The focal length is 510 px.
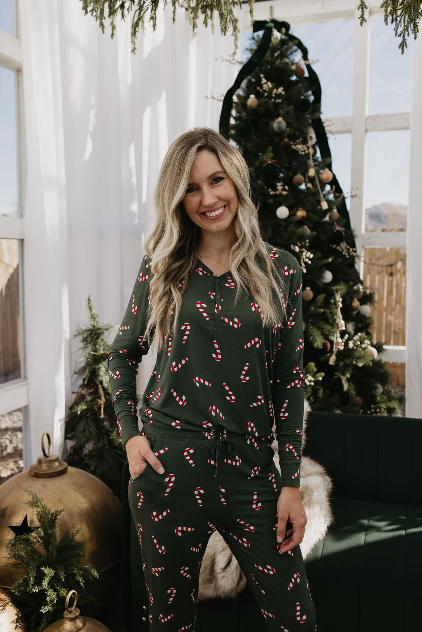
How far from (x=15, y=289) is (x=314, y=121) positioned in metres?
1.67

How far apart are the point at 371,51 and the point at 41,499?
9.86 feet

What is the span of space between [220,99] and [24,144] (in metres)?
1.27

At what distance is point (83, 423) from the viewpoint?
2.10 m

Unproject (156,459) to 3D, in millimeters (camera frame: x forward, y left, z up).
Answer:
(1173, 126, -332)

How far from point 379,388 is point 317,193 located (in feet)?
3.44

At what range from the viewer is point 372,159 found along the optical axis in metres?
3.09

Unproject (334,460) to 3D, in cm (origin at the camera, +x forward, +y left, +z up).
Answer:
(216, -53, -62)

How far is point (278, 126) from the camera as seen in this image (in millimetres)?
2398

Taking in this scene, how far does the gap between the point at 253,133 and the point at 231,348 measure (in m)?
1.66

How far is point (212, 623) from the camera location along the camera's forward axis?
5.42 feet

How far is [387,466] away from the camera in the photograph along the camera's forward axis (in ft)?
6.88

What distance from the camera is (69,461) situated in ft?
7.09

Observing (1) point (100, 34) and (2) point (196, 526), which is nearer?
(2) point (196, 526)

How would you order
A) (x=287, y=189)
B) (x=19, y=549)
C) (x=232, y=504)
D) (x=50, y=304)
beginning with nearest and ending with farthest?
(x=232, y=504)
(x=19, y=549)
(x=50, y=304)
(x=287, y=189)

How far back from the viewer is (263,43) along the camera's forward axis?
2.44 m

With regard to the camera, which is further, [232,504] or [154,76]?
[154,76]

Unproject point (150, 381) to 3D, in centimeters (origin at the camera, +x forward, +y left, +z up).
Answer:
(134, 16, -17)

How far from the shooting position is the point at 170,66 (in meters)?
2.79

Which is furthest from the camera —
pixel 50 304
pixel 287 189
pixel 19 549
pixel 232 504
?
pixel 287 189

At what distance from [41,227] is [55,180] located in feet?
0.66

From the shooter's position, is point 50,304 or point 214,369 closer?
point 214,369

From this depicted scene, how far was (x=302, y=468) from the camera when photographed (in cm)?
205
